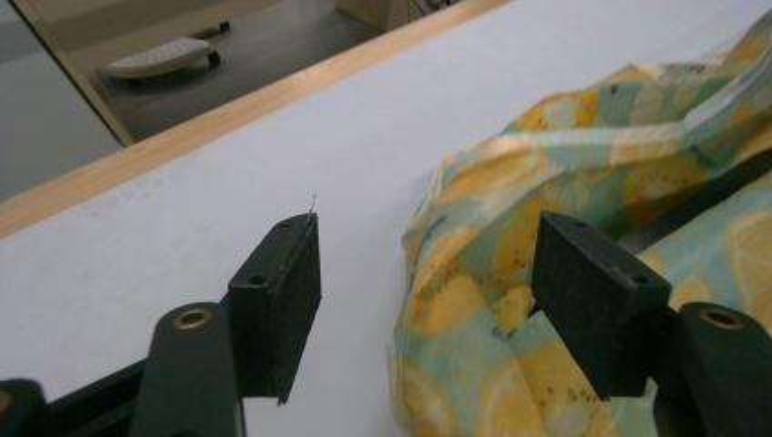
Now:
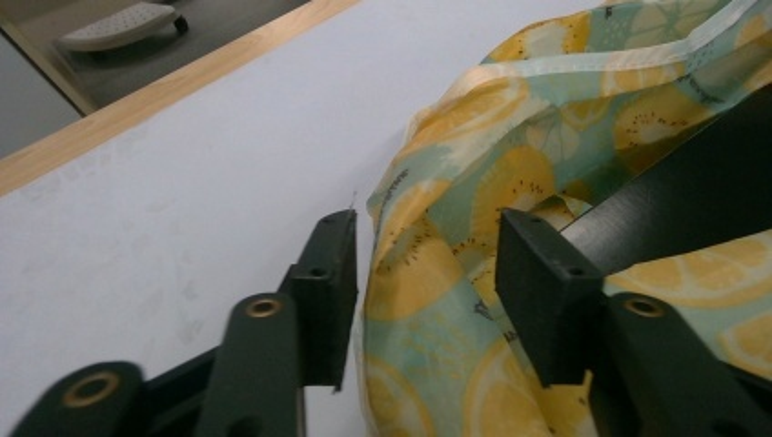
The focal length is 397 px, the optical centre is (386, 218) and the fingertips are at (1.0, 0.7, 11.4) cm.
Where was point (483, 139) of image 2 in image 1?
[508, 196]
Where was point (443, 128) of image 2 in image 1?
[475, 183]
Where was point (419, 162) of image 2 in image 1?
[455, 211]
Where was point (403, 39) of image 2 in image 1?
[431, 92]
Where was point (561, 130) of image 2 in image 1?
[574, 186]
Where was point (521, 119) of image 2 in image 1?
[540, 181]
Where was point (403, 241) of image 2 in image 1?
[439, 274]
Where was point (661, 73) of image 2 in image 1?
[661, 148]
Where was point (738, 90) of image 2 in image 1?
[730, 158]
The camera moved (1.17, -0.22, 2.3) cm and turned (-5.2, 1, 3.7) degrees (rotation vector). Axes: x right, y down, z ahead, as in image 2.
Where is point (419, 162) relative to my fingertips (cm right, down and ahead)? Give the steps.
Match in image 1: (455, 211)
Lens distortion: small
Without the rotation = (455, 211) rotated by (5.2, -1, -3.7) degrees = (447, 171)
Shift in x = 447 - 419 = 28 px
Pixels from centre = 447 - 386 = 61 px
Depth = (focal length * move right - pixels from centre * move ahead) / shift = (397 * 1.17 - 61 * 2.3) / 28 = (464.49 - 140.3) / 28 = 324.19 / 28 = 11.6 cm
Right of the camera = (x - centre x) * depth / focal length = (419 - 386) * 11.6 / 397 = 1.0 cm
Down from the camera = (y - centre y) * depth / focal length = (162 - 218) * 11.6 / 397 = -1.6 cm
From the fingertips = (right, down, depth) - fingertips = (1.0, -1.6, 11.6) - (1.0, 0.7, 11.4) = (0.0, -2.3, 0.2) cm
Between the fingers? no
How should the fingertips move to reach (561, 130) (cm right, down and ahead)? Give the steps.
Match in image 1: (574, 186)
Lens distortion: small
Without the rotation = (574, 186) rotated by (5.2, -1, -3.7) degrees = (564, 138)
Shift in y = 138 - 130 = 8 px, too small to triangulate
Depth by eye ≈ 15.1 cm
Right of the camera = (x - centre x) * depth / focal length = (561 - 386) * 15.1 / 397 = 6.7 cm
Down from the camera = (y - centre y) * depth / focal length = (130 - 218) * 15.1 / 397 = -3.3 cm
From the fingertips = (right, down, depth) - fingertips = (6.7, -3.3, 15.1) - (1.0, 0.7, 11.4) = (5.7, -4.0, 3.7) cm
Between the fingers? no
